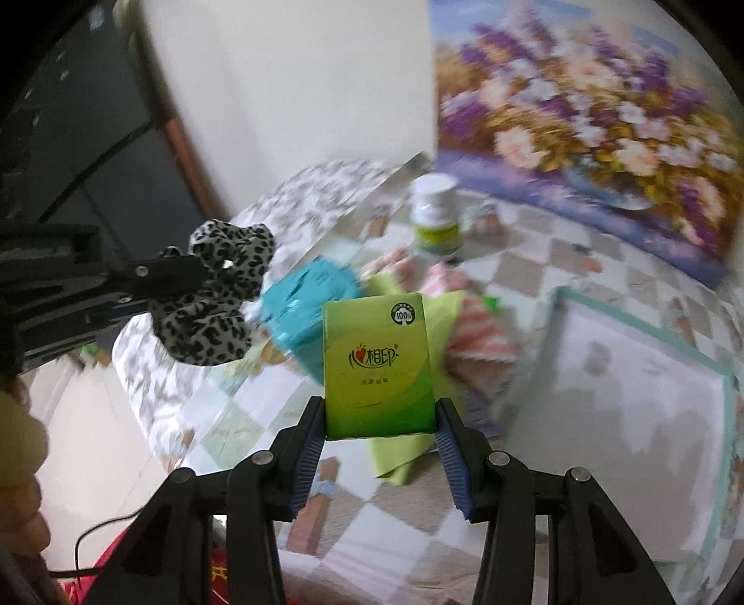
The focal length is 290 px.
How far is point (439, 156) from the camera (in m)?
0.436
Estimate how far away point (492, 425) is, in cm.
21.4
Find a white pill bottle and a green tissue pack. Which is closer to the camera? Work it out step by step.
White pill bottle: pixel (435, 217), depth ≈ 29.2 cm
Green tissue pack: pixel (375, 347), depth ≈ 11.6 cm
Compare the depths: 11.6 < 29.2
Closer to the camera: green tissue pack
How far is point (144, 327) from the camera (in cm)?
39.5
